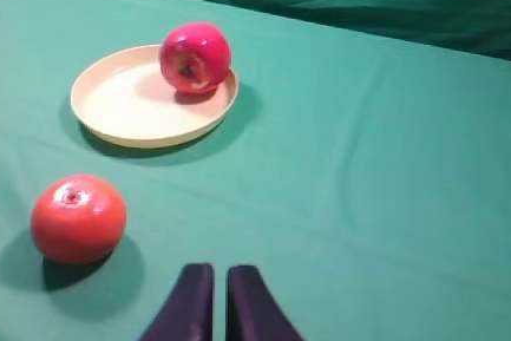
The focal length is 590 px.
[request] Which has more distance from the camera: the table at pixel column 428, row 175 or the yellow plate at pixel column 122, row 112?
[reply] the yellow plate
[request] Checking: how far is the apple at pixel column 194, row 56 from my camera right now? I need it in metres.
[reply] approx. 0.622 metres
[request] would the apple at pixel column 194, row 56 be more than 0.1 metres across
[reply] no
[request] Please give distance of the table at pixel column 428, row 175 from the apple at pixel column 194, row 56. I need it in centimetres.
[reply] approx. 26.3 centimetres
